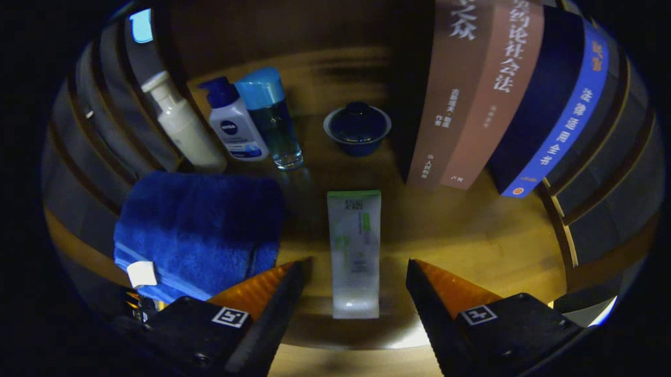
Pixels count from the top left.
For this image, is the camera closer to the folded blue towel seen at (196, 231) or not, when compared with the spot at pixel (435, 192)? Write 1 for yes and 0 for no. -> 1
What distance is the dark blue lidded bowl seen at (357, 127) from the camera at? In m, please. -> Around 0.235 metres.
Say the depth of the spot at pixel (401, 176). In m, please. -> Around 0.246 metres.
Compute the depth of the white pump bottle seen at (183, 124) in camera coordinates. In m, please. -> Around 0.206 metres.
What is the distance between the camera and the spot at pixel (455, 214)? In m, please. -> Around 0.207 metres.
